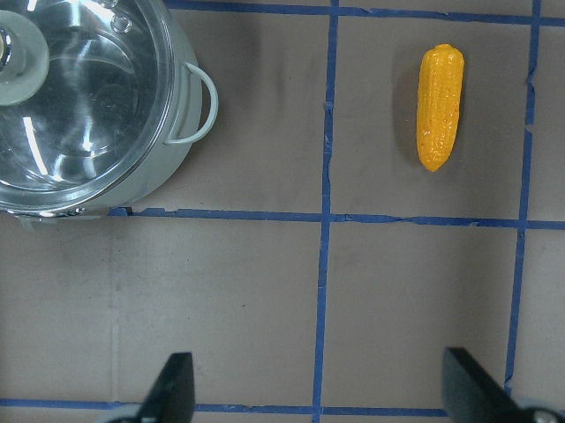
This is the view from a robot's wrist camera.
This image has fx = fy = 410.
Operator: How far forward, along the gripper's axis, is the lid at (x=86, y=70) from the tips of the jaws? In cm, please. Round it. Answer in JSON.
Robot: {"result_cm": 24}
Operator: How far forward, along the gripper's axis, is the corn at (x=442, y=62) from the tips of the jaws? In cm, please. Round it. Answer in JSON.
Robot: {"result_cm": 29}
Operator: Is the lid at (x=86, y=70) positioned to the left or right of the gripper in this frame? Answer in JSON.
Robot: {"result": "left"}
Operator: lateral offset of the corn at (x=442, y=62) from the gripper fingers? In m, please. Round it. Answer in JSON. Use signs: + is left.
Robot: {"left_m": -0.16}
